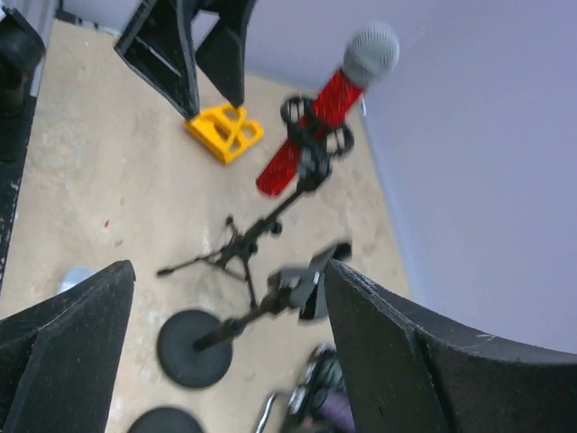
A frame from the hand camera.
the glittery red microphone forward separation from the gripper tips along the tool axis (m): 0.283
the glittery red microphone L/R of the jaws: right
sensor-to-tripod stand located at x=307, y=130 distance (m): 0.421
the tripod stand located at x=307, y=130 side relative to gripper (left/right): right
